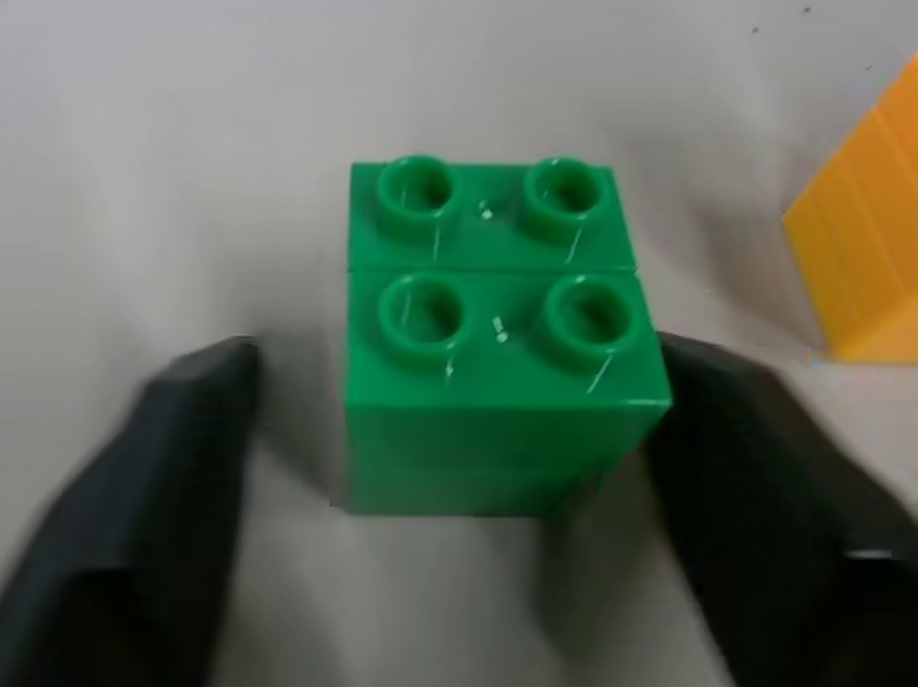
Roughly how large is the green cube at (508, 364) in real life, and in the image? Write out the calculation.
True size ≈ 4.6 cm
Opposite edges: (506, 512), (511, 166)
Apparent size = √((511 - 506)² + (512 - 166)²) = 346 px
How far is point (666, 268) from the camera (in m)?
0.117
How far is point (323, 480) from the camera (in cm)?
9.8
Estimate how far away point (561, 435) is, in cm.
7.3
